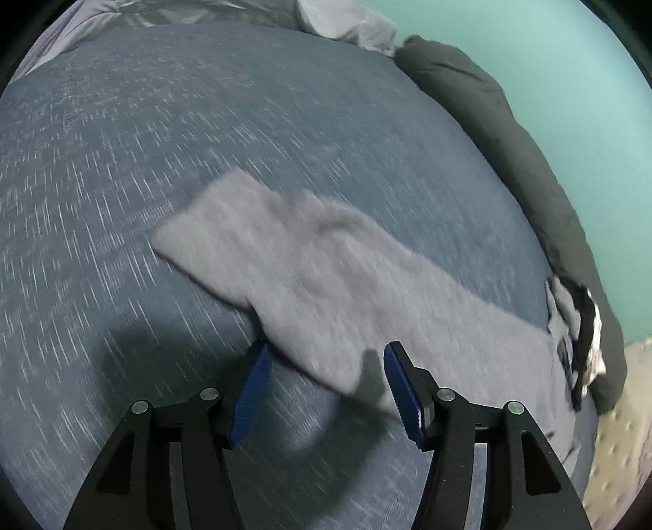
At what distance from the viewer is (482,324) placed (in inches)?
7.49

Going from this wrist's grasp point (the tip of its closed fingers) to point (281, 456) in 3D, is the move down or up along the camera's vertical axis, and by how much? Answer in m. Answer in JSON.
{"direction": "down", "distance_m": 0.051}

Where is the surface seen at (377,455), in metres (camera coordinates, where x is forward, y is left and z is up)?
(0.117, -0.029, -0.105)

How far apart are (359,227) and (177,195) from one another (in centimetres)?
10.7

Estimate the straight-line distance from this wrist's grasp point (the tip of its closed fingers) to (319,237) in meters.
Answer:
0.06

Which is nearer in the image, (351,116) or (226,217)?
(226,217)

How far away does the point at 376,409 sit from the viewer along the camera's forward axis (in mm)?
126

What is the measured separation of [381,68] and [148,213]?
26.56 inches

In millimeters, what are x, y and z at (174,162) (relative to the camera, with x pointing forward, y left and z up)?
(120, 93, 69)

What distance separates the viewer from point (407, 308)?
14.4 centimetres

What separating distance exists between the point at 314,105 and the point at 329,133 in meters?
0.05

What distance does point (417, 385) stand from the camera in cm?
7.7

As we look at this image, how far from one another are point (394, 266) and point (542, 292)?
507 millimetres

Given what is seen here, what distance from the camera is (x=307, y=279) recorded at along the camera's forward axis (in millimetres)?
125

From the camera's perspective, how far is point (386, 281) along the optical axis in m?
0.14

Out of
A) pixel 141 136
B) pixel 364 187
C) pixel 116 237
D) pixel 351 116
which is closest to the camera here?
pixel 116 237

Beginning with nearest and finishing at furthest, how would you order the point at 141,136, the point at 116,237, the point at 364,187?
the point at 116,237, the point at 141,136, the point at 364,187

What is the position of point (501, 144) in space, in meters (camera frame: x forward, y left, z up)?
(0.533, -0.511, 0.388)

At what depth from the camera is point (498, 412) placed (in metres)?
0.06

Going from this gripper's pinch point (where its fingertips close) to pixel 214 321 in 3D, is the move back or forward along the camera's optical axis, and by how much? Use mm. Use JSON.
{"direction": "back", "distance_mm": 25}

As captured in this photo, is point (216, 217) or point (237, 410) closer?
point (237, 410)

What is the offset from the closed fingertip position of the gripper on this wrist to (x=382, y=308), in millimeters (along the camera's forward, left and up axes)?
(8, -31, 17)

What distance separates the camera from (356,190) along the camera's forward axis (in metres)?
0.19

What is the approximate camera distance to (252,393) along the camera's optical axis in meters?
0.08

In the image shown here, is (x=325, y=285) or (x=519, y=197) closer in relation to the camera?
(x=325, y=285)

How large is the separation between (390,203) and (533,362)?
29.0 centimetres

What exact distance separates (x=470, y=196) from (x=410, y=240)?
23.8cm
